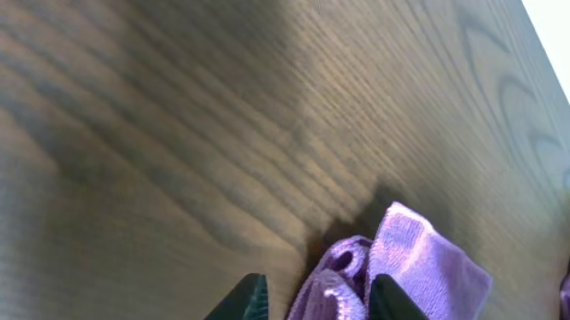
Q: Please report the distance between the lens and the point at (307, 303). Report lengths in inches.
A: 8.8
Q: Where along the depth axis is the point at (39, 296), counting from the camera (inches)?
A: 6.1
Q: what is distance of the point at (513, 313) to the camera
Report lengths in inches.
A: 17.0
Q: Estimate the distance that separates the point at (132, 168) and the point at (16, 173). Report lengths in inches.
A: 1.6
Q: The point at (39, 296) and the point at (307, 202): distance (inches)?
A: 5.2
Q: the point at (132, 168) further from lens than the point at (307, 202)
A: no
Q: please estimate depth for the point at (16, 173)
Report lengths in inches.
A: 5.8
Q: Let me check the distance from the point at (513, 313) to the point at (356, 227). Report lengths in inches.
A: 12.0
